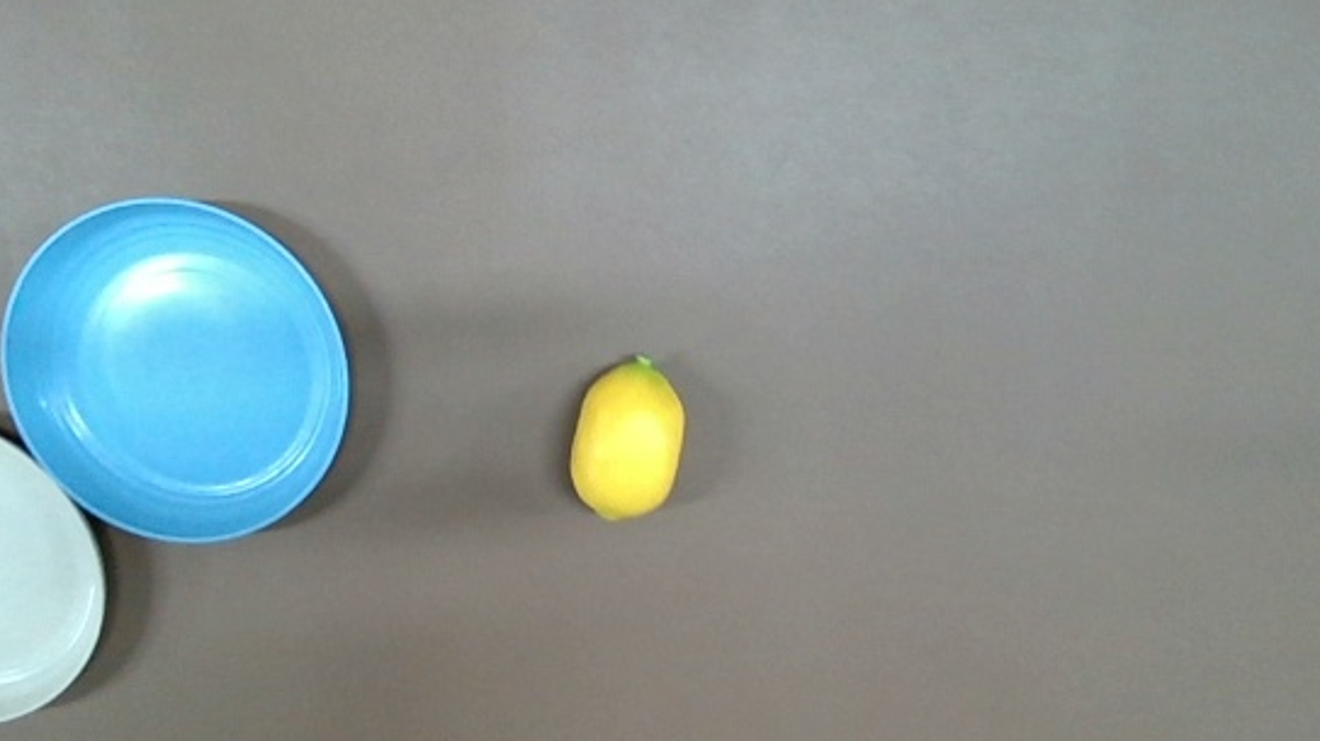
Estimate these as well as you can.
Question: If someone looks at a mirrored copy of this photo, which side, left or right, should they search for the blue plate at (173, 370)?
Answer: right

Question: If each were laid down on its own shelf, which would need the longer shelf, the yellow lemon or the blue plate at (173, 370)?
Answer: the blue plate

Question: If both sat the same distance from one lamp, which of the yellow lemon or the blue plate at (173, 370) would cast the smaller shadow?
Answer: the yellow lemon

